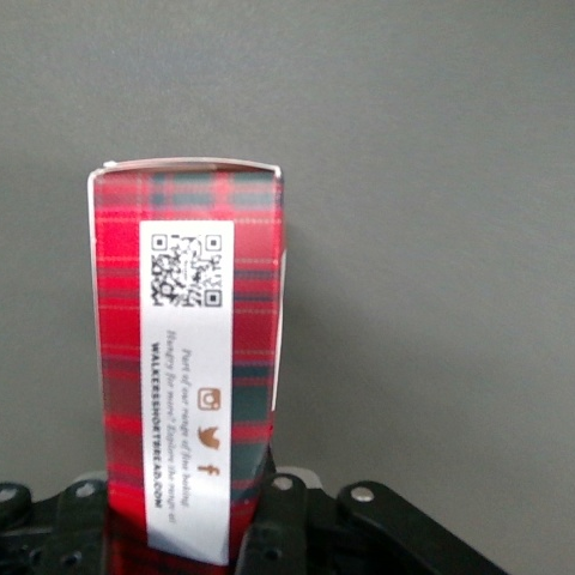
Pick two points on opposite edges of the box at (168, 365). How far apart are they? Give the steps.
Physical span ≈ 3.9 cm
Endpoints: (101, 367), (278, 363)
Apparent span = sqrt((278 - 101)^2 + (367 - 363)^2) = 177 px
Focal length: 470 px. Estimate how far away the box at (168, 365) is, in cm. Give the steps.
Distance from the camera = focal length * physical span / apparent span = 470 * 3.9 / 177 = 10.4 cm
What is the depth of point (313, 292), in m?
0.23
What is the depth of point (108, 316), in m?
0.10
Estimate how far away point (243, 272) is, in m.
0.09
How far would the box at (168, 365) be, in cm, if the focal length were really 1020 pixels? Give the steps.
Distance from the camera = focal length * physical span / apparent span = 1020 * 3.9 / 177 = 22.5 cm
